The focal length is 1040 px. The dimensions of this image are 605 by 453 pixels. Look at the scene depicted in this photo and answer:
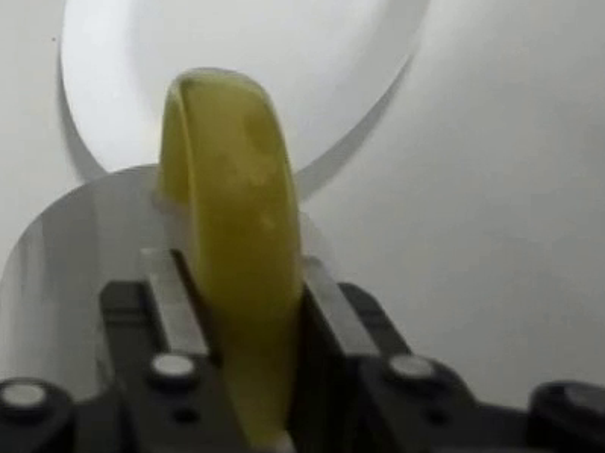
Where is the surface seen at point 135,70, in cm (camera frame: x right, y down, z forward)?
(-7.3, -6.9, 45.5)

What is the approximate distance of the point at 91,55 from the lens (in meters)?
0.463

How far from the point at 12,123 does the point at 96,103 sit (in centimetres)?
7.0

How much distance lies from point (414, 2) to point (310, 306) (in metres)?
0.241

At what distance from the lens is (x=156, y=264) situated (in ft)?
0.548

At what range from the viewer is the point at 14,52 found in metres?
0.511

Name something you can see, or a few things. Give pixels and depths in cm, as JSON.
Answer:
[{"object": "round white plate", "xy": [149, 34], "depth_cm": 45.5}]

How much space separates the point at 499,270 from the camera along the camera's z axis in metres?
0.354

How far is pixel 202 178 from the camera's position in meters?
0.159

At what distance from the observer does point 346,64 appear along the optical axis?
396mm

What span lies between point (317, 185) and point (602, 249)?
10.1 centimetres

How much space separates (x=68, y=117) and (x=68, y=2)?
0.054 meters

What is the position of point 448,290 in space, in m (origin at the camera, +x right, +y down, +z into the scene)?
(0.044, 0.020, 0.362)

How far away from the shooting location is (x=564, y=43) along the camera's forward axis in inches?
14.10

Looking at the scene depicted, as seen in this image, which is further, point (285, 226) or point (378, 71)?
point (378, 71)

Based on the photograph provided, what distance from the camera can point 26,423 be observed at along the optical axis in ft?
0.369

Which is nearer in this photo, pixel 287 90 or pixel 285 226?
pixel 285 226
